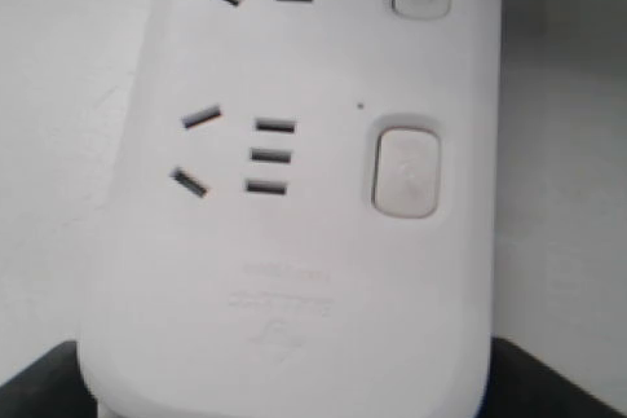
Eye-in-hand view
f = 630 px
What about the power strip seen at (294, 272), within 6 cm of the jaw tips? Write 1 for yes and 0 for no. 1
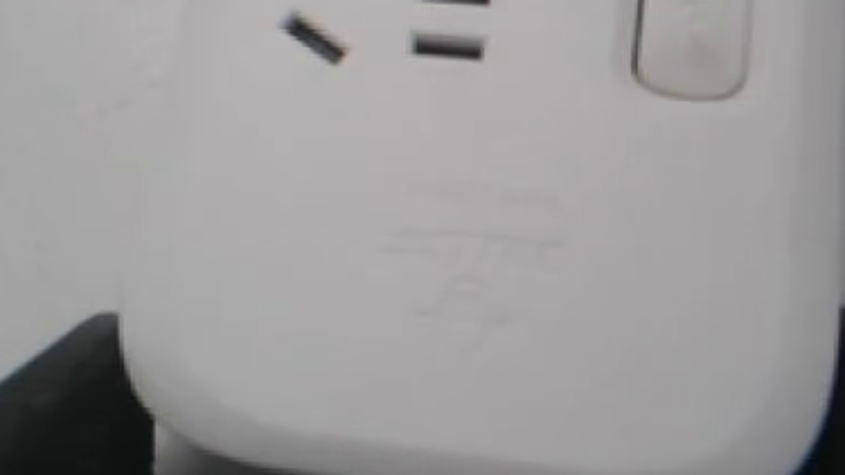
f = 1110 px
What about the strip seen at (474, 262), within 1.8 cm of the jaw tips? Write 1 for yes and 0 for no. 0
